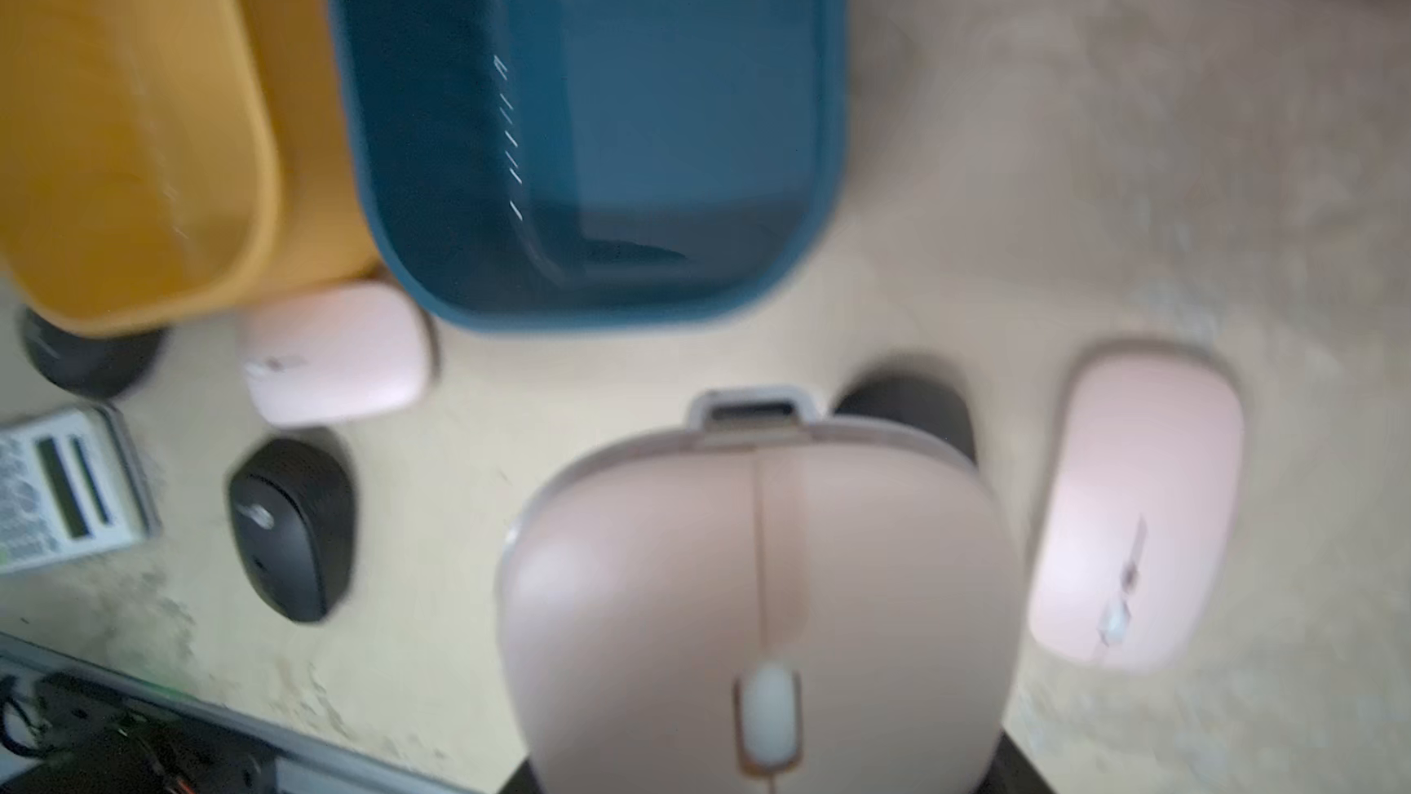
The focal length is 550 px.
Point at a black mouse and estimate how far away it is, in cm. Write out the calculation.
Position in the image: (290, 490)
Opposite edges: (291, 438), (291, 620)
Size in the image = 620 − 438 = 182 px
Real size ≈ 9.3 cm
Depth = focal length × real size / size in the image = 550 × 9.3 / 182 = 28.1 cm
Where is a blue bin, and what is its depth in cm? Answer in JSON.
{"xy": [595, 99], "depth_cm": 22.7}
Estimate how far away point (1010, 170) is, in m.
0.201
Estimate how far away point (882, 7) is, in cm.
20.1
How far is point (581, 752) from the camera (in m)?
0.066
